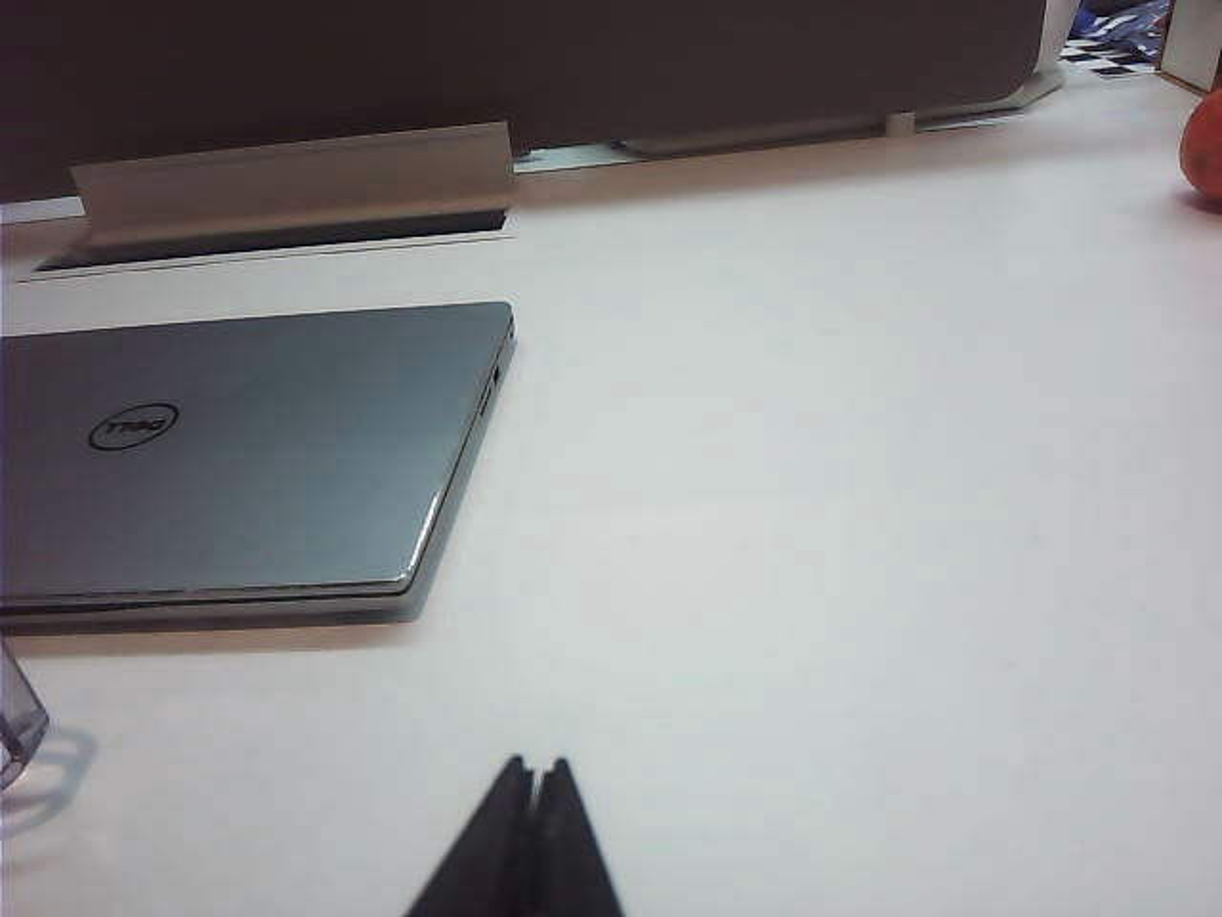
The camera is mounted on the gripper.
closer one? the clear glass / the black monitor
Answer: Looks like the clear glass.
